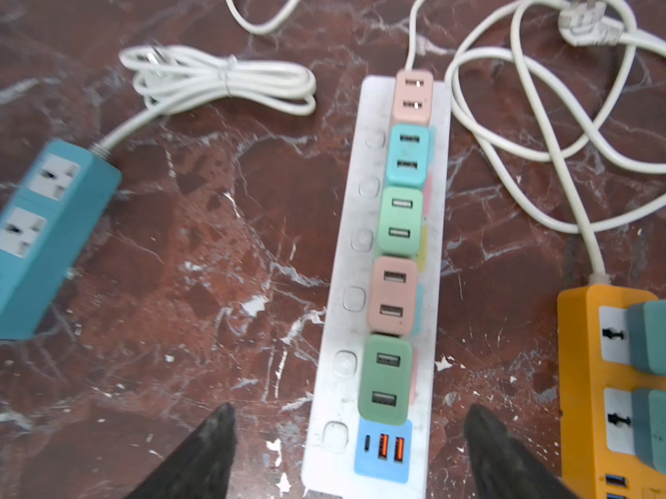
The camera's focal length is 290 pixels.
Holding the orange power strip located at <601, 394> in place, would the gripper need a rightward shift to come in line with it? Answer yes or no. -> yes
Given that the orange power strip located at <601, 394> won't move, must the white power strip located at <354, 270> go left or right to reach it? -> right
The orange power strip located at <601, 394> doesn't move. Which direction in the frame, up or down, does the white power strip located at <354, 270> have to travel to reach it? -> down
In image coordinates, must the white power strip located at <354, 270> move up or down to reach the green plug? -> down
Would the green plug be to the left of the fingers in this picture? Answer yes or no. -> no
